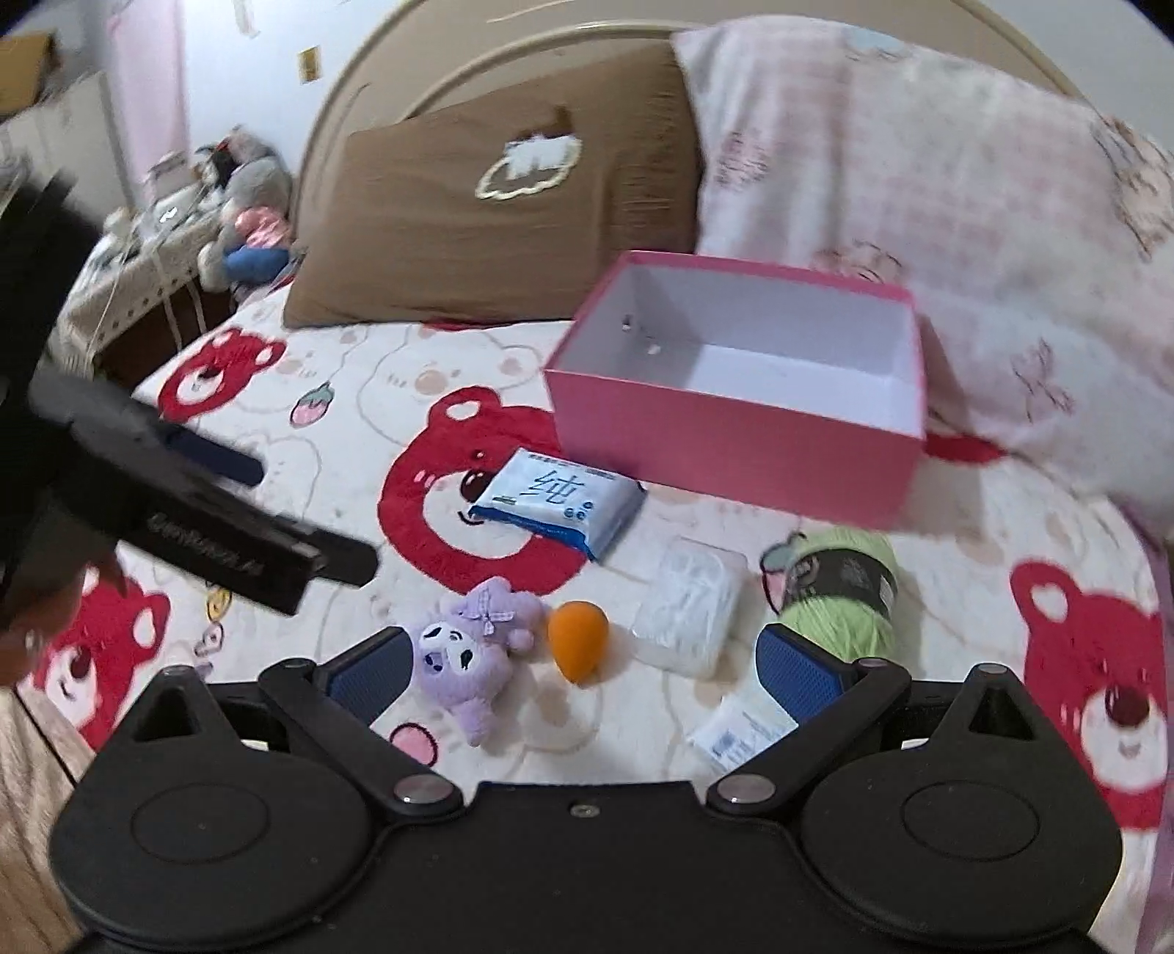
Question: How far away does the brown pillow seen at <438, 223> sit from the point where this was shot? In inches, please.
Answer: The brown pillow seen at <438, 223> sits about 24.8 in away.

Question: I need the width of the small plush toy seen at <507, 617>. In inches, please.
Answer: Something like 2.2 in.

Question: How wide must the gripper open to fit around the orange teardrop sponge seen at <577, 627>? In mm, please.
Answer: It's about 38 mm across.

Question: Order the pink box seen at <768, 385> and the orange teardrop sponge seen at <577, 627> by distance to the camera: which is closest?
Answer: The orange teardrop sponge is nearer.

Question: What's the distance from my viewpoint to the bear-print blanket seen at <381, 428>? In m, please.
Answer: Approximately 0.556 m.

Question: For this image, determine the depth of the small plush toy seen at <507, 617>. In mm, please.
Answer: 353 mm or so.

